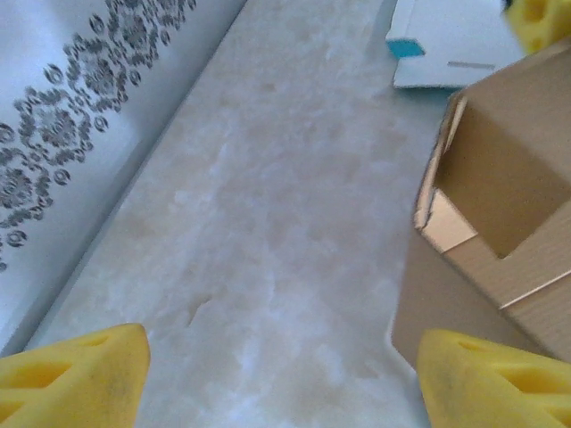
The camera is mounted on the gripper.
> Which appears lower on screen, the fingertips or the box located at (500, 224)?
The fingertips are lower in the 2D image.
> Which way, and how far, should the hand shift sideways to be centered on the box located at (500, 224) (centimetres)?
Close to 7.9 centimetres right.
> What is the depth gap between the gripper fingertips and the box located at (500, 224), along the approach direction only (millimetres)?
43 millimetres ahead.
